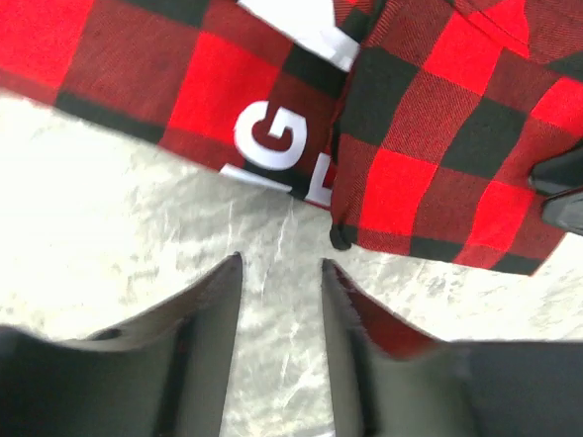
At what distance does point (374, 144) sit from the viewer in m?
0.18

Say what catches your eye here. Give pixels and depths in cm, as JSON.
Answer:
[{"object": "white block letters", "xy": [269, 159], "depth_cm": 18.2}]

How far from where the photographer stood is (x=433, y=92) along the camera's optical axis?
175 mm

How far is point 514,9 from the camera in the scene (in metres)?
0.16

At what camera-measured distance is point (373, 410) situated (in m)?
0.06

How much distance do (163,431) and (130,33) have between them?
5.28 inches

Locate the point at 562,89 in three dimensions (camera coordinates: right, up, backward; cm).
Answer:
(13.4, 6.4, -18.8)

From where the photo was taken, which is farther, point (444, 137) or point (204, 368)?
point (444, 137)

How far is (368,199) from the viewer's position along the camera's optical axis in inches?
7.26

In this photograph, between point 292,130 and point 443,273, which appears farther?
point 443,273

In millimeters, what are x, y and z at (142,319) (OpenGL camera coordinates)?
(-33, -22, -85)

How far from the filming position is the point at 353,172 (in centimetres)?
17.8

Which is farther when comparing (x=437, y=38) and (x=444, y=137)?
(x=444, y=137)

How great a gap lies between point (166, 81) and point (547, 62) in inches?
6.83

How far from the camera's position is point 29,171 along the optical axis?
0.17 m

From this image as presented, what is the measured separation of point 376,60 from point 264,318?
15.5 centimetres

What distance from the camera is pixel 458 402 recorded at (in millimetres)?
32

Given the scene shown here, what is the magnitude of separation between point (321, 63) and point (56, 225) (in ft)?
0.47
